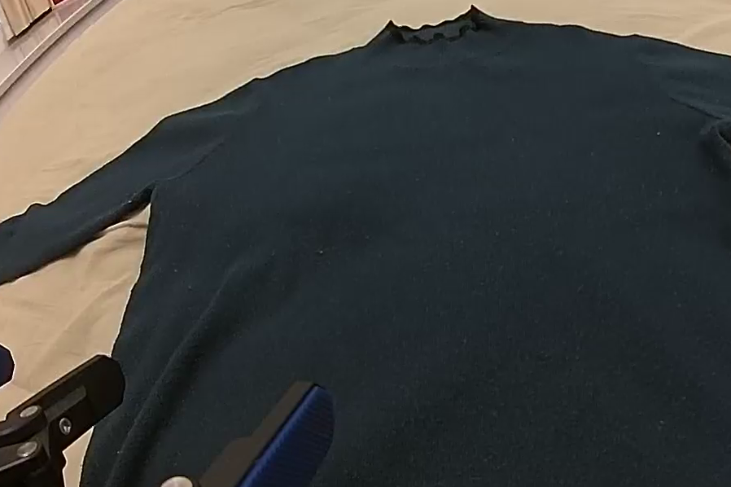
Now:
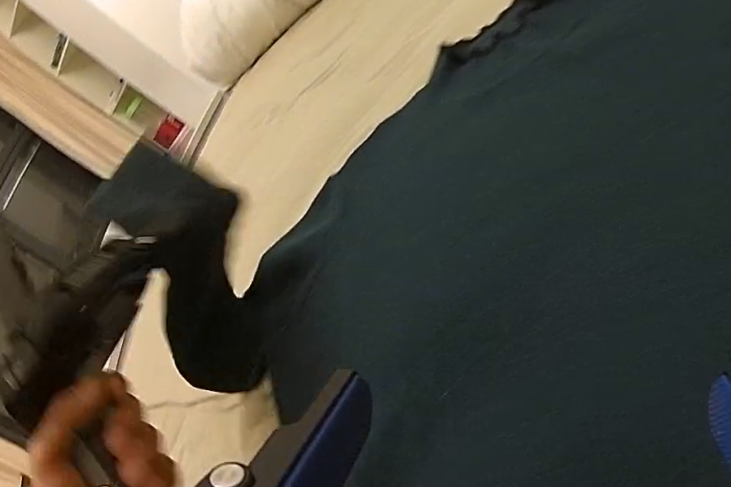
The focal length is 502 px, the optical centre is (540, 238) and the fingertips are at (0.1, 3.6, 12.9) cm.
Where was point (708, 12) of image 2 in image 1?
[599, 80]
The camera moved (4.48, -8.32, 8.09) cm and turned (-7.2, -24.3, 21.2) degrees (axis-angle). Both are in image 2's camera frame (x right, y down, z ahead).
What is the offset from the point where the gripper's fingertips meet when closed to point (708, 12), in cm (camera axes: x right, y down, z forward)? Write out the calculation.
Same point in image 1: (599, 80)
Lens distortion: too large to triangulate
Estimated depth ≈ 24.4 cm
Right of the camera ≈ 9.2 cm
Down from the camera ≈ -12.4 cm
From the fingertips = (right, down, depth) - fingertips = (9.2, -12.4, 24.4) - (0.1, 3.6, 12.9) = (9.1, -16.0, 11.5) cm
Would closing now pinch that exact spot? no
